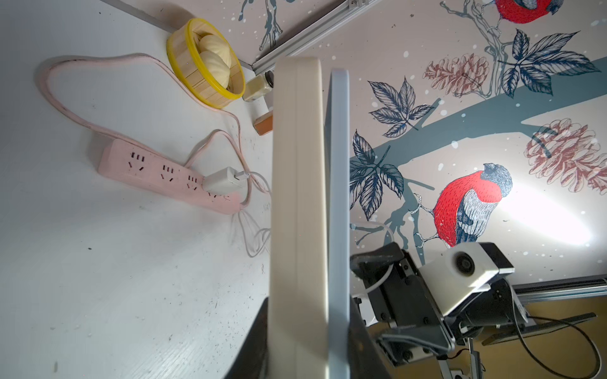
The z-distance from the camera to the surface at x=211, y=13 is 0.53 m.
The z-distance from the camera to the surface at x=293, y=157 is 0.07 m.
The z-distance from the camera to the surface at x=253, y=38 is 0.70 m.
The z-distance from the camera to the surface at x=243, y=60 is 0.78 m.
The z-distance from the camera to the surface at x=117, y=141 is 0.27 m.
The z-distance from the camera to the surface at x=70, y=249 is 0.23 m.
